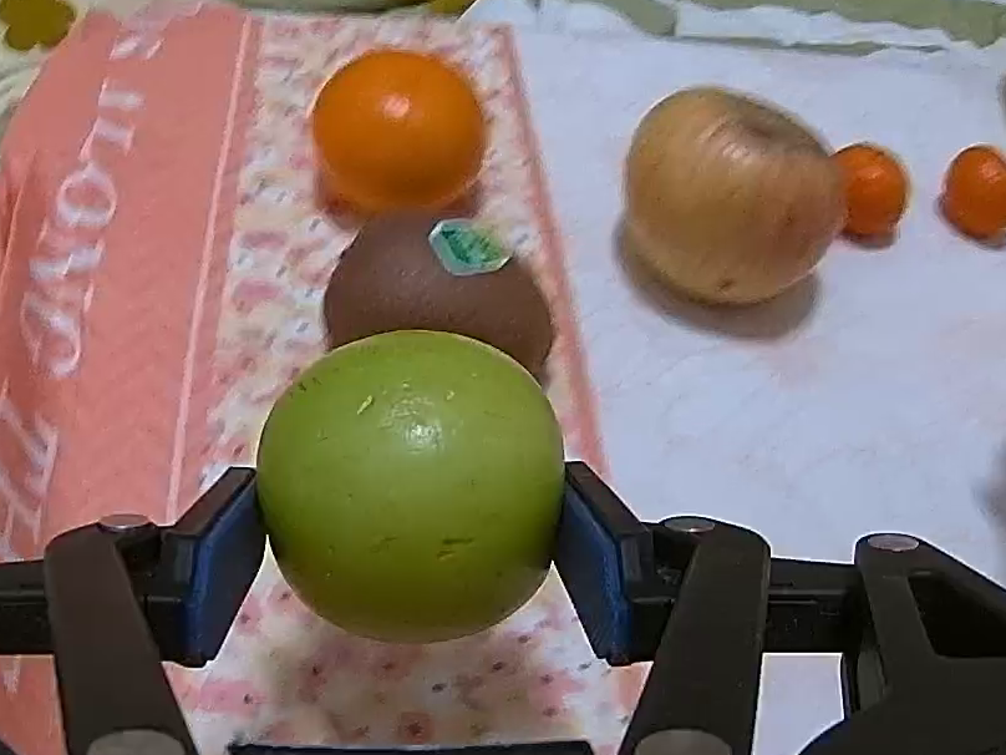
Measured in real life, the narrower of the green fruit seen at (415, 451) and the large brownish fruit seen at (733, 192) is the green fruit.
Horizontally in the image, the green fruit seen at (415, 451) is, relative to the large brownish fruit seen at (733, 192), to the left.
The vertical direction in the picture that takes the large brownish fruit seen at (733, 192) to the green fruit seen at (415, 451) is down.
the large brownish fruit seen at (733, 192) is the destination; in depth from the camera, the green fruit seen at (415, 451) goes farther
